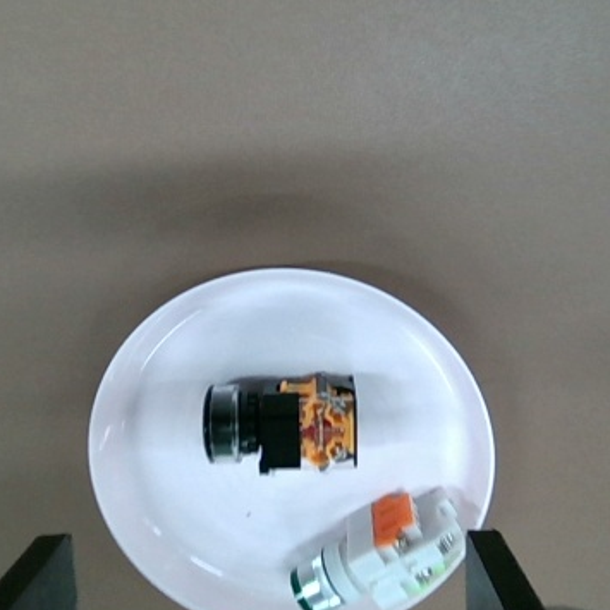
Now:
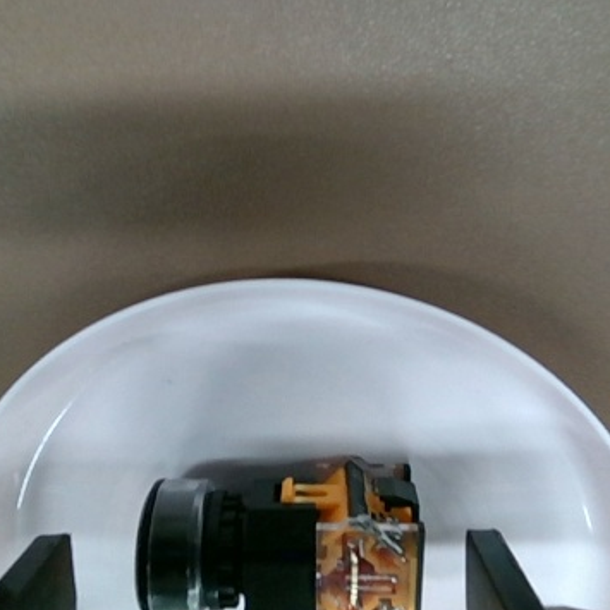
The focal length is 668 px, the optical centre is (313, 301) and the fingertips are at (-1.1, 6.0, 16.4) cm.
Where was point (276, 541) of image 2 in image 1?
[278, 410]
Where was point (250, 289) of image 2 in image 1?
[261, 275]
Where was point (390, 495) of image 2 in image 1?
[340, 386]
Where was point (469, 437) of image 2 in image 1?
[388, 361]
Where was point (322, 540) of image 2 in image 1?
[302, 407]
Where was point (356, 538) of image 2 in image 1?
[321, 406]
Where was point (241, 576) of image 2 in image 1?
[259, 430]
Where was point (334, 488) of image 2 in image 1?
[309, 384]
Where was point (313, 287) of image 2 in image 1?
[297, 274]
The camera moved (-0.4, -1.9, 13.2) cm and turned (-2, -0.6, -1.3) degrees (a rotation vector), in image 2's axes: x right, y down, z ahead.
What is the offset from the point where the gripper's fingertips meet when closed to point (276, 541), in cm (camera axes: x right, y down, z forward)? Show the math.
Same point in image 1: (278, 410)
Lens distortion: small
Corrected for the turn = (278, 410) rotated by (2, 0.6, 1.3) degrees = (283, 385)
Shift in y = 385 - 541 = -156 px
Pixels from centre = 385 - 301 = 84 px
Depth = (focal length × move down - pixels from centre × move ahead) / shift = (668 × (-1.9) - 84 × 13.2) / (-156) = (-1269.2 - 1108.8) / (-156) = -2378 / (-156) = 15.2 cm
Right of the camera = (x - centre x) × depth / focal length = (276 - 313) × 15.2 / 668 = -0.8 cm
Down from the camera = (y - centre y) × depth / focal length = (541 - 301) × 15.2 / 668 = 5.5 cm
Offset = (right, down, depth) - fingertips = (-0.8, 5.5, 15.2) - (-1.1, 6.0, 16.4) = (0.3, -0.5, -1.2) cm
Would the fingertips close on that exact spot? yes
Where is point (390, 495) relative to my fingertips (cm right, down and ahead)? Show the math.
Same point in image 1: (340, 386)
Lens distortion: small
Corrected for the turn = (340, 386) rotated by (2, 0.6, 1.3) degrees = (345, 363)
Shift in y = 363 - 495 = -132 px
Pixels from centre = 363 - 301 = 62 px
Depth = (focal length × move down - pixels from centre × move ahead) / shift = (668 × (-1.9) - 62 × 13.2) / (-132) = (-1269.2 - 818.4) / (-132) = -2087.6 / (-132) = 15.8 cm
Right of the camera = (x - centre x) × depth / focal length = (390 - 313) × 15.8 / 668 = 1.8 cm
Down from the camera = (y - centre y) × depth / focal length = (495 - 301) × 15.8 / 668 = 4.6 cm
Offset = (right, down, depth) - fingertips = (1.8, 4.6, 15.8) - (-1.1, 6.0, 16.4) = (2.9, -1.4, -0.6) cm
Would the fingertips close on that exact spot? maybe
